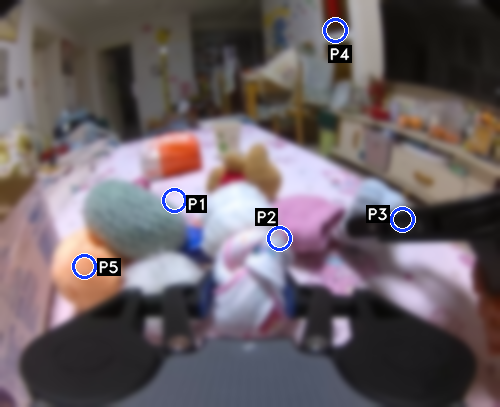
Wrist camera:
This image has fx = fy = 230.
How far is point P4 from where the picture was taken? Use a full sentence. From the lens, point P4 is about 1.348 m away.
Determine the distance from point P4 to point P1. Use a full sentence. The distance of point P4 from point P1 is about 2.006 m.
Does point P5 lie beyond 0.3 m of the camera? no
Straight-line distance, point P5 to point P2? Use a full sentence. The distance from point P5 to point P2 is 0.129 m.
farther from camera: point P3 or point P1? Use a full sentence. Given point P3 and point P1, the farther one from the lens is point P1.
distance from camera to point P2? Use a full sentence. As far as I can tell, point P2 is 0.124 m from the camera.
